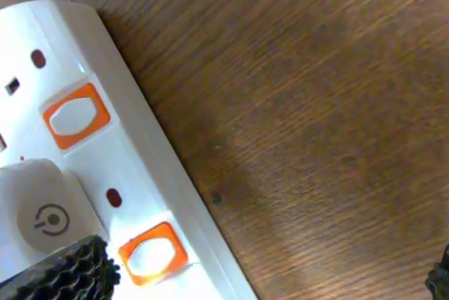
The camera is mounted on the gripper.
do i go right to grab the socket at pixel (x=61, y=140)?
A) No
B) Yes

A

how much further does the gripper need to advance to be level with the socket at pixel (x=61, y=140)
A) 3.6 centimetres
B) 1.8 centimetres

A

